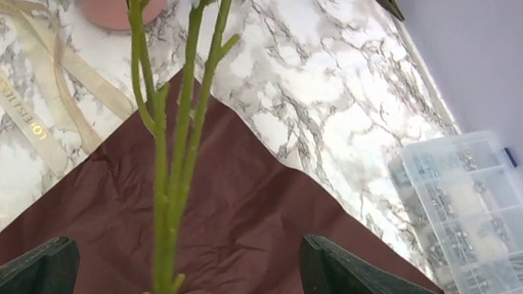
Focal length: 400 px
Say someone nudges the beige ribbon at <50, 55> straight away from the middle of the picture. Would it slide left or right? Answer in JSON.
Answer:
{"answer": "left"}
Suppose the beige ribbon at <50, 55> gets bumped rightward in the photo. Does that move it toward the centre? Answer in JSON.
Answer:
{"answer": "yes"}
